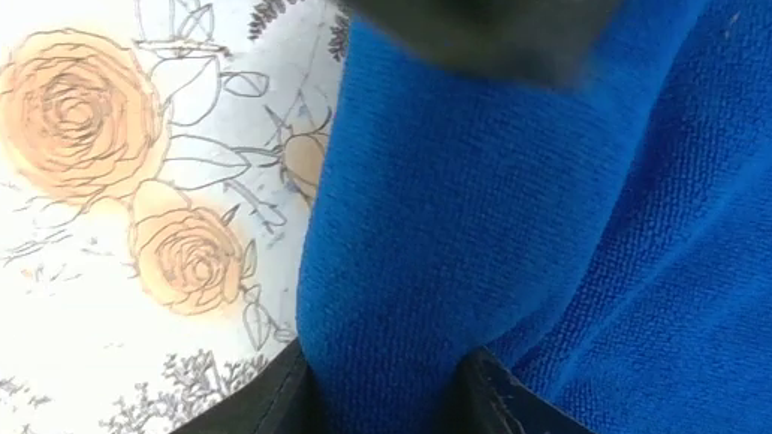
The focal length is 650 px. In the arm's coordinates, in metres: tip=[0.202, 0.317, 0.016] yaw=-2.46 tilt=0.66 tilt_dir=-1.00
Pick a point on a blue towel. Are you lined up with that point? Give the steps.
Blue towel: at (668, 228)
Spot straight below the gripper: (386, 345)
Gap right in the picture: about 0.065 m
Gap up in the picture: about 0.026 m
Picture right, in the arm's axes = (cos(yaw), sin(yaw)) = (cos(-2.46), sin(-2.46)) = (-0.777, -0.630)
Picture up, in the arm's axes = (-sin(yaw), cos(yaw)) = (0.630, -0.777)
Move = gap right * picture right + gap up * picture up = 0.065 * (-0.777, -0.630) + 0.026 * (0.630, -0.777) = (-0.034, -0.061) m
New position = tip + move = (0.202, 0.317) + (-0.034, -0.061) = (0.168, 0.256) m
Distance to move = sqrt((-0.034)^2 + (-0.061)^2) = 0.070 m
Lined up (within 0.02 m)? 0.070 >= 0.02, so no
